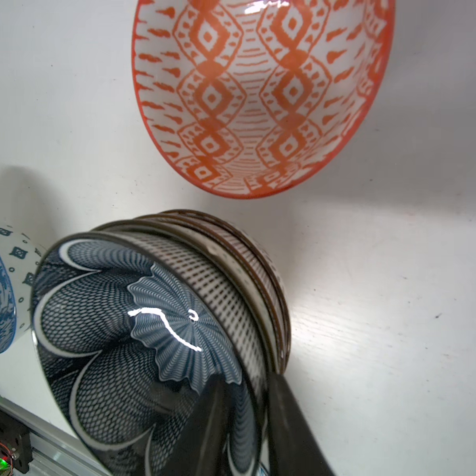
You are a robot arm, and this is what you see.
Q1. From fingertips to the navy bowl near (104, 338), what's the distance?
1. 372 mm
2. 179 mm
3. 86 mm
A1. 3. 86 mm

